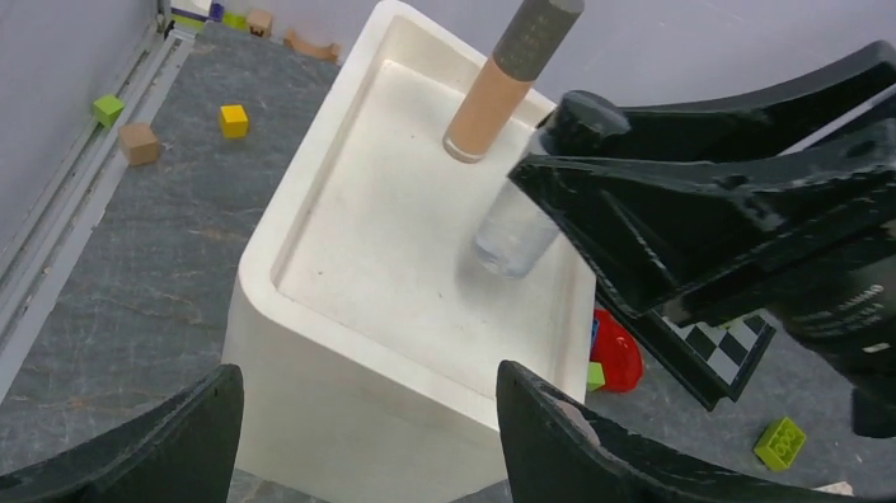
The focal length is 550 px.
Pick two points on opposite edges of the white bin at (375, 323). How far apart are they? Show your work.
Physical size: about 36.0 cm
Edges: (321, 499), (535, 93)
Size in the image = sqrt((535 - 321)^2 + (499 - 93)^2) = 459 px
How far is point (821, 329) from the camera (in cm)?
20.7
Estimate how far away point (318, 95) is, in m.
0.714
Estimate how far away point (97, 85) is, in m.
0.629
